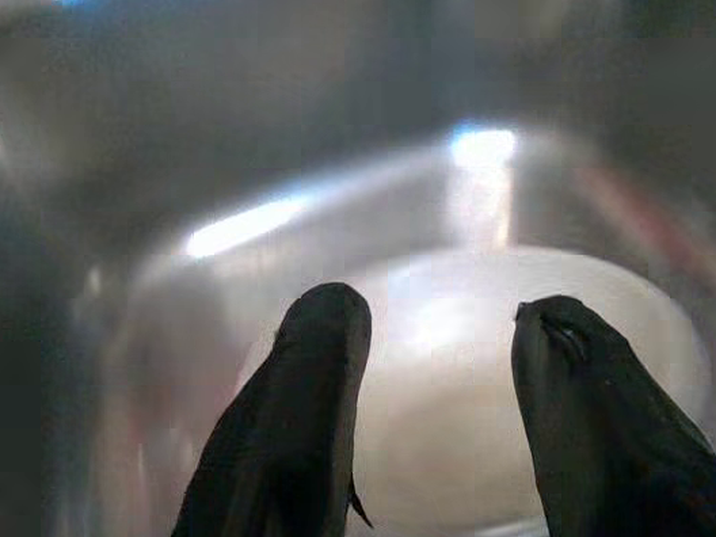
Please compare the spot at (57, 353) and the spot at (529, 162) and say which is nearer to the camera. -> the spot at (57, 353)
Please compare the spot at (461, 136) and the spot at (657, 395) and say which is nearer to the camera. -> the spot at (657, 395)
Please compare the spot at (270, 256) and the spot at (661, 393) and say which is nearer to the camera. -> the spot at (661, 393)
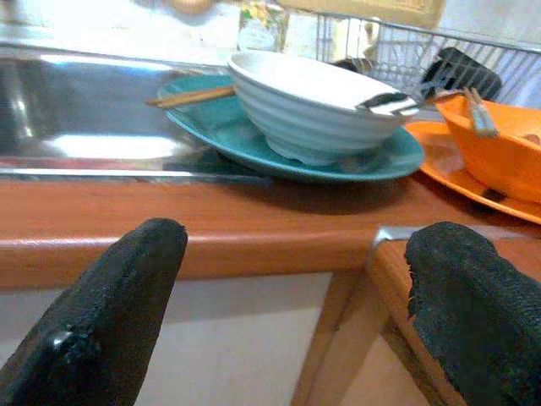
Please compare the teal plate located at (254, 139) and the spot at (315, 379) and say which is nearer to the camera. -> the teal plate located at (254, 139)
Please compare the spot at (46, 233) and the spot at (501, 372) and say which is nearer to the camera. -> the spot at (501, 372)
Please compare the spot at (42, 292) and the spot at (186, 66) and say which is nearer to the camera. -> the spot at (42, 292)
